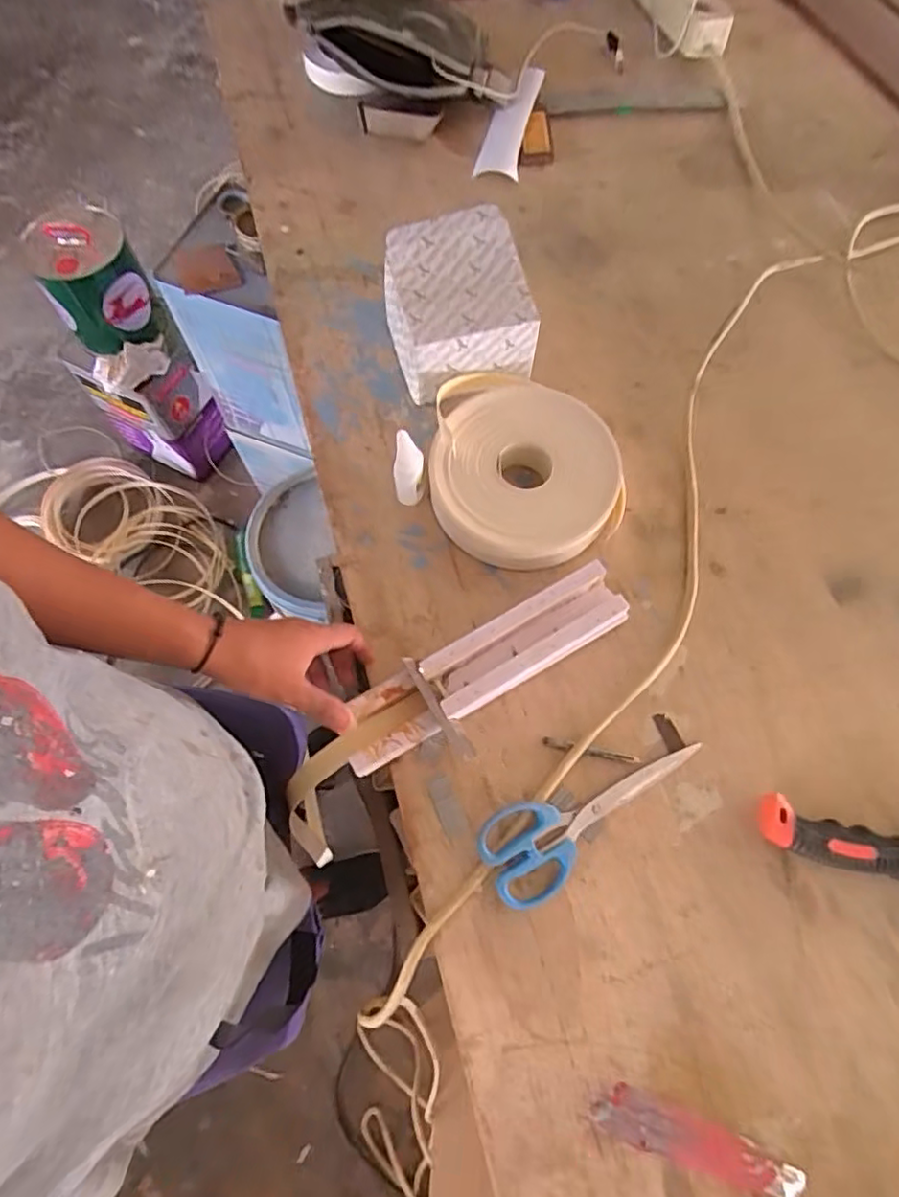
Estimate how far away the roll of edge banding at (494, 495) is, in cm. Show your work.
Edges: (427, 471), (623, 471)
Real size across the line of sight ≈ 19.1 cm
Apparent size = 623 - 427 = 196 px
Focal length ≈ 620 px
Depth = focal length * real size / apparent size = 620 * 19.1 / 196 = 60.4 cm
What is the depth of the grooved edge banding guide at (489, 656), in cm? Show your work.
Edges: (350, 759), (622, 596)
Real size across the line of sight ≈ 27.2 cm
Apparent size = sqrt((622 - 350)^2 + (759 - 596)^2) = 317 px
Depth = focal length * real size / apparent size = 620 * 27.2 / 317 = 53.2 cm
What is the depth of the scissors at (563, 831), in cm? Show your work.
Edges: (527, 909), (694, 743)
Real size across the line of sight ≈ 19.3 cm
Apparent size = sqrt((694 - 527)^2 + (909 - 743)^2) = 235 px
Depth = focal length * real size / apparent size = 620 * 19.3 / 235 = 50.9 cm
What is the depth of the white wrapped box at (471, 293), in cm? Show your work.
Edges: (478, 205), (528, 377)
Real size across the line of sight ≈ 18.4 cm
Apparent size = sqrt((528 - 478)^2 + (377 - 205)^2) = 179 px
Depth = focal length * real size / apparent size = 620 * 18.4 / 179 = 63.7 cm
